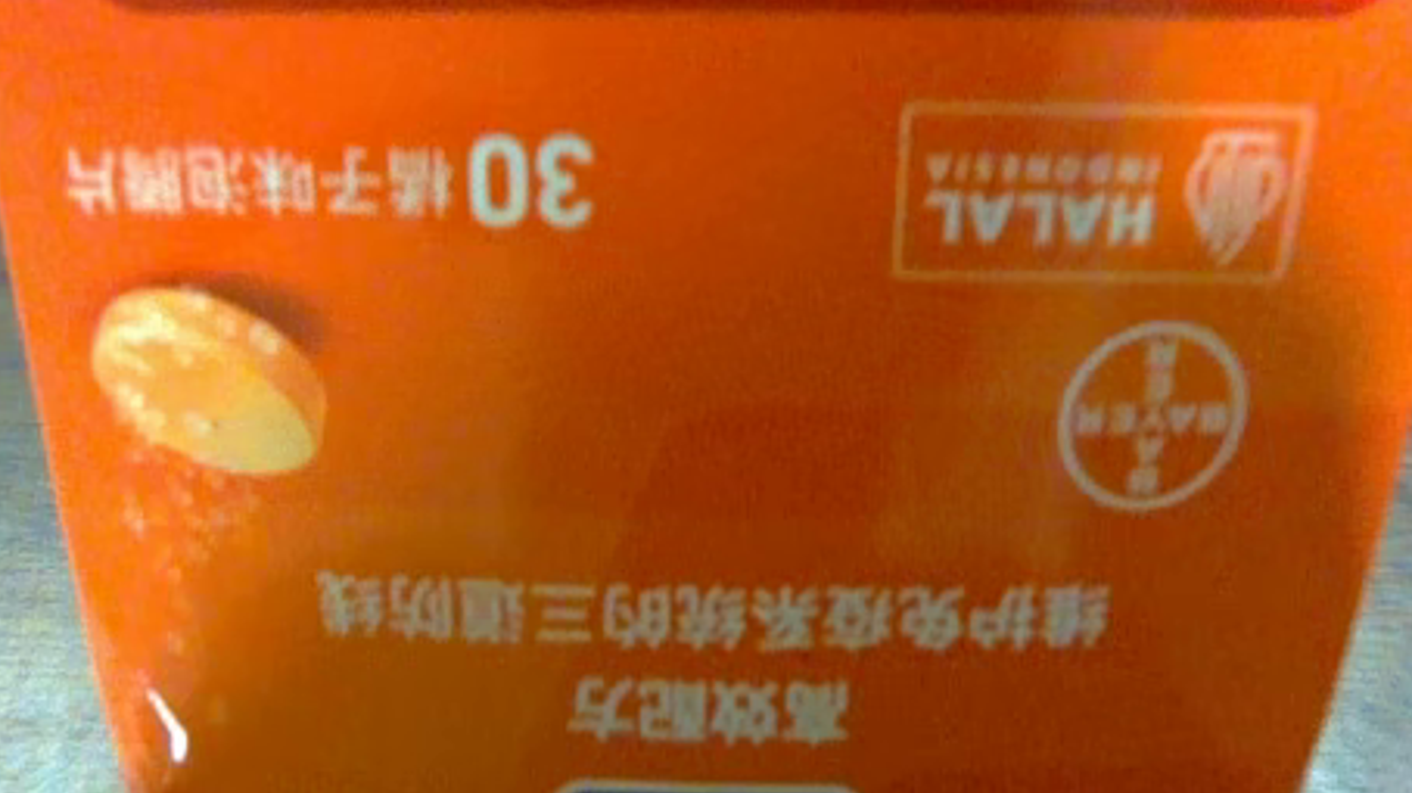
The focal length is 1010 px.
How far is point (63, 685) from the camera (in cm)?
11.2
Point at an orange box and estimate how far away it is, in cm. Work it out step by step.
Location: (757, 433)
Edges: (45, 432), (1404, 432)
Apparent size = 1404 - 45 = 1359 px
Actual size ~ 6.4 cm
Depth = focal length * actual size / apparent size = 1010 * 6.4 / 1359 = 4.8 cm
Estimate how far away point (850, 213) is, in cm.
4.3
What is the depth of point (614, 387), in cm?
4.5
